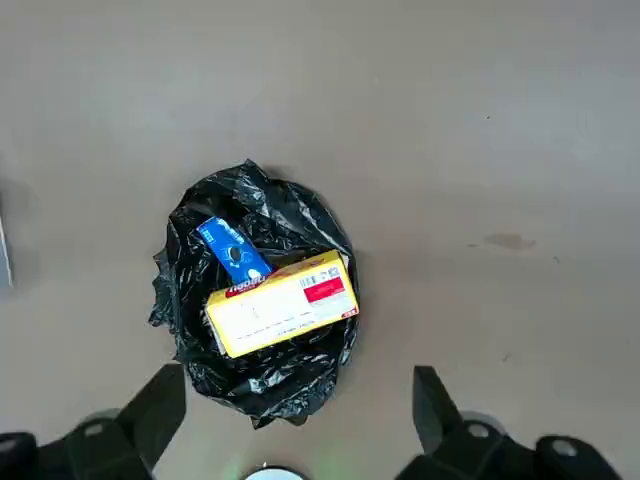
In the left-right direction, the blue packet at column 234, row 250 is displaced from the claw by twelve centimetres to the left.
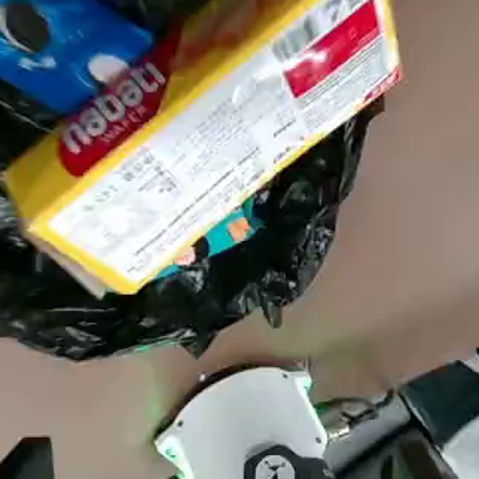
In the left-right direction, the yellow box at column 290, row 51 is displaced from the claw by two centimetres to the right.
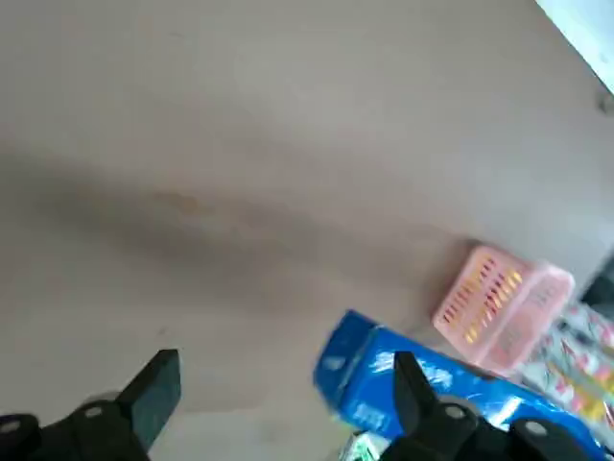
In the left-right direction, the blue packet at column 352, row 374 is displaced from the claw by three centimetres to the right.
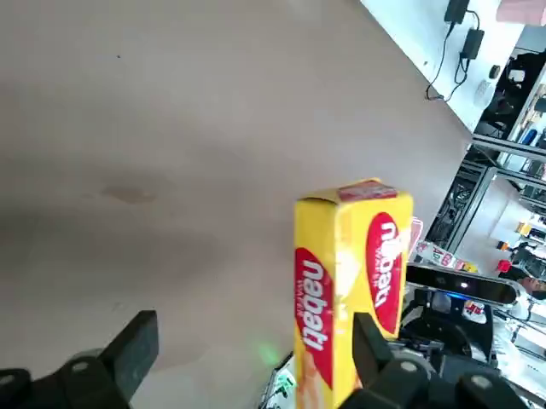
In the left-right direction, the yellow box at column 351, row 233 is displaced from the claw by five centimetres to the right.
